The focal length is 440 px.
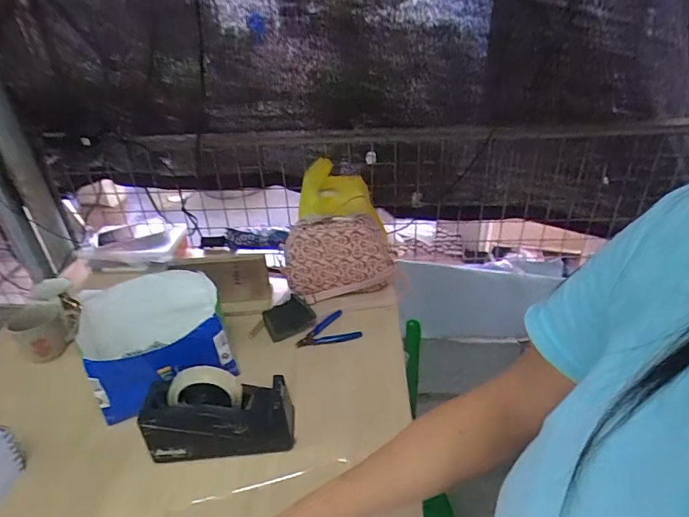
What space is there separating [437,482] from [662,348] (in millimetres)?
271

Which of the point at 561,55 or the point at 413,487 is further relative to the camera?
the point at 561,55

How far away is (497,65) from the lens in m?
1.065

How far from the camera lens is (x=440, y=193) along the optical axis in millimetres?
1197

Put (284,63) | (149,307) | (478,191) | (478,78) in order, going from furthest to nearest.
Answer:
(478,191)
(478,78)
(284,63)
(149,307)

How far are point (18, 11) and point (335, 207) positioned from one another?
78.4 cm

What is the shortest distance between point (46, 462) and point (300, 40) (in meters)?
0.924

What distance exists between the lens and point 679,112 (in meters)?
1.136

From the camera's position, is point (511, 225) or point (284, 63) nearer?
point (284, 63)

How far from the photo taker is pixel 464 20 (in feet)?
3.312

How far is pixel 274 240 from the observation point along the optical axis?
122.3cm

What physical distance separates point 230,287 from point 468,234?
2.277ft

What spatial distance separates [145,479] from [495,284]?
1.065 metres

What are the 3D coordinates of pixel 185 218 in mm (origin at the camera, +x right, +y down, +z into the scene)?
(-451, -112, 1233)

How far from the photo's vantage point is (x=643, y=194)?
3.899 ft

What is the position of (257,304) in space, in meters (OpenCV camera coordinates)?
(-0.199, 0.106, 0.996)

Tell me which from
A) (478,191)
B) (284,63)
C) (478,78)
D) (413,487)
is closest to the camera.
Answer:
(413,487)

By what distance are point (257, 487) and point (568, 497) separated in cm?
50.1

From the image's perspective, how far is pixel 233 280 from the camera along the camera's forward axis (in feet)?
3.121

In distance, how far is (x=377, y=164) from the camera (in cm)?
114.8

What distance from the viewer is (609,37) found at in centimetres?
106.3

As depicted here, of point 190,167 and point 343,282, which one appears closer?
point 343,282

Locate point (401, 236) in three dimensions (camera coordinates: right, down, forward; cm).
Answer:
(15.9, -6.2, 123.4)
